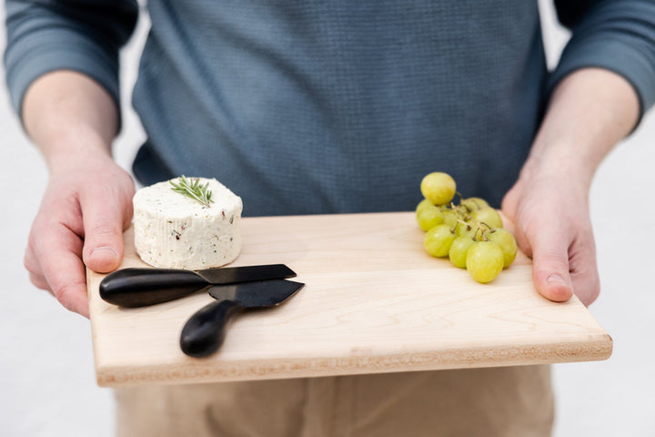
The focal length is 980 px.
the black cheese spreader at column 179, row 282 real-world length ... 129 mm.
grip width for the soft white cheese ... 76 mm.
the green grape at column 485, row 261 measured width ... 25 mm.
